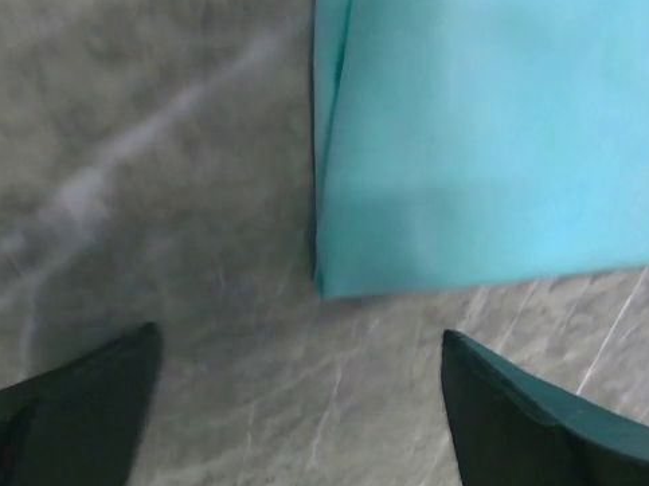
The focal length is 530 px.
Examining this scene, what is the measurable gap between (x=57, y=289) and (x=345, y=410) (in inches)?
4.42

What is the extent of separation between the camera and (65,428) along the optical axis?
0.309ft

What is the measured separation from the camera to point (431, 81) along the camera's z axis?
15.4cm

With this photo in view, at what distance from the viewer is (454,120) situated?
0.529 feet

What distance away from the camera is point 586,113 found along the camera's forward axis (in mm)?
186

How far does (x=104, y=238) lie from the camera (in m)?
0.134

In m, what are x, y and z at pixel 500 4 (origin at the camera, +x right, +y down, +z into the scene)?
(0.051, -0.068, 0.155)

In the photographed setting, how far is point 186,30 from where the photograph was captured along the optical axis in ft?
0.420

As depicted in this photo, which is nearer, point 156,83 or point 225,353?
point 156,83

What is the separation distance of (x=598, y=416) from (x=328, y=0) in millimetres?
116

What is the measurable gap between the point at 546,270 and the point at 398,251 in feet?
0.237

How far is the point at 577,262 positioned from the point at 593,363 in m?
0.087

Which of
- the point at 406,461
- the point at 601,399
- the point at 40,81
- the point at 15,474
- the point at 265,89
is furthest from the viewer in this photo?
the point at 601,399

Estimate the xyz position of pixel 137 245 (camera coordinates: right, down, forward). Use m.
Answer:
(-0.050, 0.001, 0.139)

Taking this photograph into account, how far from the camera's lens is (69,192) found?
0.127 m

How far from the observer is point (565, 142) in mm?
186

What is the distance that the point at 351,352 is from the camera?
0.617ft

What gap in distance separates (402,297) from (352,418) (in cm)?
5.2

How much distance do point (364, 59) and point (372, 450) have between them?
0.151 metres

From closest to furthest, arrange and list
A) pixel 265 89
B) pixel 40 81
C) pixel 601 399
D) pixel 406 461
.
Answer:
pixel 40 81 < pixel 265 89 < pixel 406 461 < pixel 601 399

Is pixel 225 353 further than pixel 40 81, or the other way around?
pixel 225 353

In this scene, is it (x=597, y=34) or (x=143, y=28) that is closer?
(x=143, y=28)

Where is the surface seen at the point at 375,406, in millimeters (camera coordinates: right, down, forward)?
(20, 64, 203)
